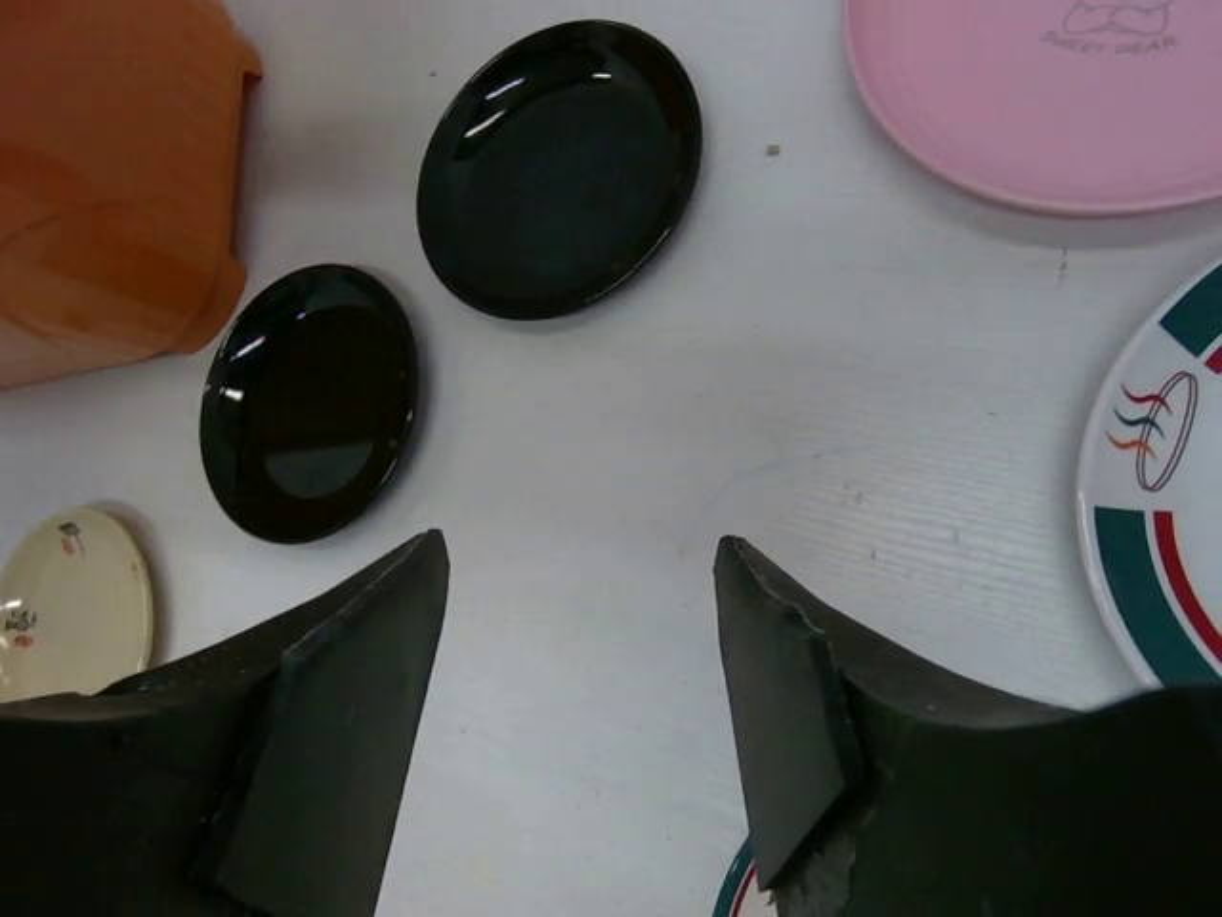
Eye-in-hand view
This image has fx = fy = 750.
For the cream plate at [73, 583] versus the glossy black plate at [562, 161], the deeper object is the cream plate.
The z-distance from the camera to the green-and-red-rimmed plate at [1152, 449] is 24.5 cm.
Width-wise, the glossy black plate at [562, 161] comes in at 14.8 cm.
